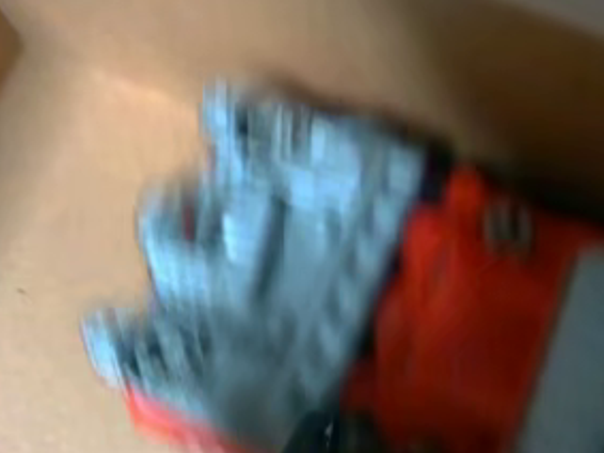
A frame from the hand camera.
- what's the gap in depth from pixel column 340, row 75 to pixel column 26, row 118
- Around 5.1 centimeters
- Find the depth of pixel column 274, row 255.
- Around 11.1 centimeters
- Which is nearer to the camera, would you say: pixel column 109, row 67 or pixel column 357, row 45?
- Pixel column 357, row 45
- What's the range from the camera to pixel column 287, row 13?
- Around 11.0 centimeters
